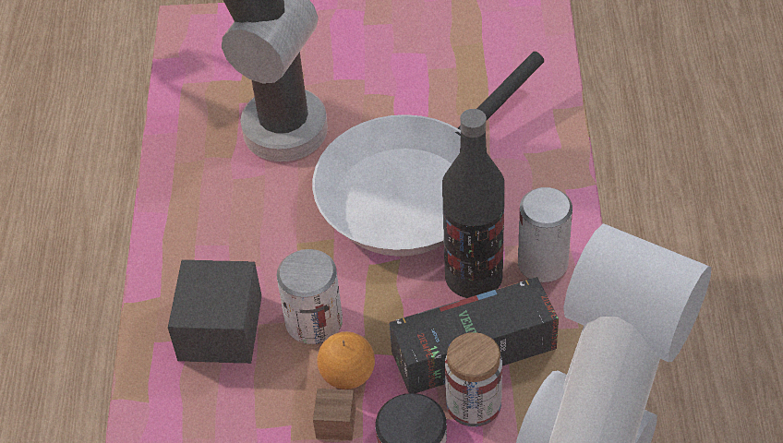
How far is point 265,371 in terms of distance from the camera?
178.6 cm

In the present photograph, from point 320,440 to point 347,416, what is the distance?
0.187 ft

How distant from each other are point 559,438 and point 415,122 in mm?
692

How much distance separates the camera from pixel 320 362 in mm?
1733

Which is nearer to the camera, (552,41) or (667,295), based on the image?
(667,295)

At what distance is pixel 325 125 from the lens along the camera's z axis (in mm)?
2016

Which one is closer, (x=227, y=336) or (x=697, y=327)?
(x=227, y=336)

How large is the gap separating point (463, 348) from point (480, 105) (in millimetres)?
455

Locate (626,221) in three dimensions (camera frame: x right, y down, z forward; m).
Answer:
(0.468, -0.001, 2.827)

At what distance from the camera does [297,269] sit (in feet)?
5.73

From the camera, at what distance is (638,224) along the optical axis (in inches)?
111.03

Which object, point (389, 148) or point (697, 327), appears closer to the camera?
point (389, 148)

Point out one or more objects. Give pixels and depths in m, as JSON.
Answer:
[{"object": "jar", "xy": [474, 379], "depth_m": 1.638}]

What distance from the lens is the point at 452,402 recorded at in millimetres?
1694

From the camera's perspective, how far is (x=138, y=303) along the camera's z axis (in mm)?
1863

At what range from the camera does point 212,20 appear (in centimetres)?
219.9

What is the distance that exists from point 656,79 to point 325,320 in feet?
4.97

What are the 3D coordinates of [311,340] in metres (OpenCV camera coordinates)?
(-0.101, 0.150, 1.796)
